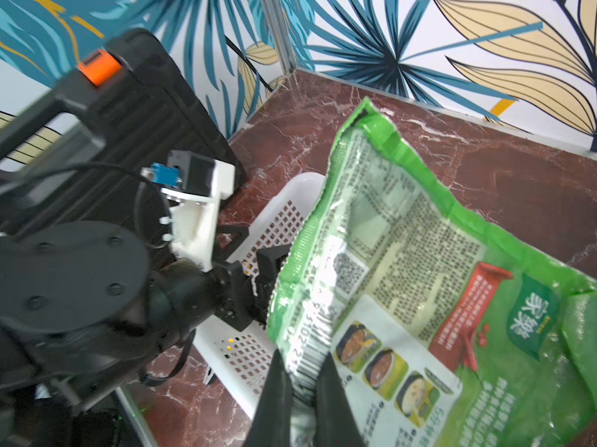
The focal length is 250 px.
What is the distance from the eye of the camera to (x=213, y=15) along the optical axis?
0.52 m

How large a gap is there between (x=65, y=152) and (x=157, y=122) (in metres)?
0.11

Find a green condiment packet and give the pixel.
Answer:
(418, 271)

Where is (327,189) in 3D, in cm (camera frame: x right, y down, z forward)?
(1.1, -1.2, 9.8)

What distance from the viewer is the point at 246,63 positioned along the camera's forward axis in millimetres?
628

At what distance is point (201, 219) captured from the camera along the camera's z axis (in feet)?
0.72

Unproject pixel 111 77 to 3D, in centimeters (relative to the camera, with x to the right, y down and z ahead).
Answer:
(-21.9, -16.0, 29.7)

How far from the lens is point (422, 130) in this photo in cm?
48.0

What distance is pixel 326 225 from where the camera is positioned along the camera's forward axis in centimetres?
9.3

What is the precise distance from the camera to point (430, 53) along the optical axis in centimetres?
45.2

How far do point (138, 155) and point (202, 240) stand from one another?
8.64 inches

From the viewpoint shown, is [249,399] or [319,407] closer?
[319,407]

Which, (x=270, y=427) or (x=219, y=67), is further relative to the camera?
(x=219, y=67)

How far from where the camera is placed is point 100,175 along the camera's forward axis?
0.33m

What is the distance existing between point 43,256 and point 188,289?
3.89 inches

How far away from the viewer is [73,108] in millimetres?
290

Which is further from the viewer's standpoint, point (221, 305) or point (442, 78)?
point (442, 78)

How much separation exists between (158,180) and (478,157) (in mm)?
486
